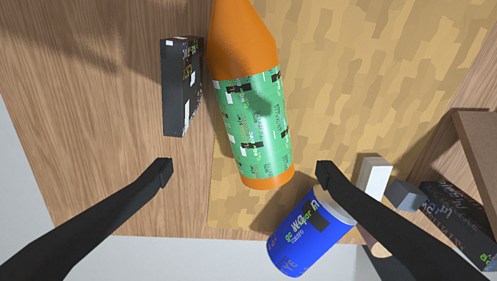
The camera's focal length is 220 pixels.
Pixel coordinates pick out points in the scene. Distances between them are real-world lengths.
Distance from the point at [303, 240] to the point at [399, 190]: 15 centimeters
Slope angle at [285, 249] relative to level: 51°
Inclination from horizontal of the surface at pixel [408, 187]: 90°
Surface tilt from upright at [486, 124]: 43°
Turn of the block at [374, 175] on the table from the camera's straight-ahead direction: 5°
